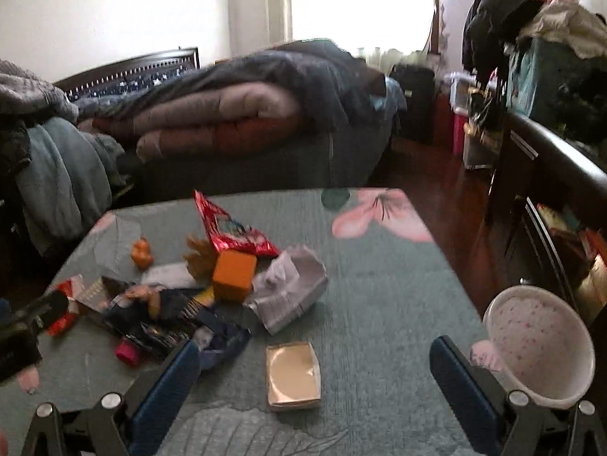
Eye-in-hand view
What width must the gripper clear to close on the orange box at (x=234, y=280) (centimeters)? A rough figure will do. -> Approximately 4 cm.
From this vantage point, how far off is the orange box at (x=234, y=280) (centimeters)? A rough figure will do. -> That's 24 cm.
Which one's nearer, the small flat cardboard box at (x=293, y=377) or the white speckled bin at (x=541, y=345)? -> The closer one is the small flat cardboard box.
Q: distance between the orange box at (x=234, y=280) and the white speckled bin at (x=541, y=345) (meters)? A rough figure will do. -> approx 0.54 m
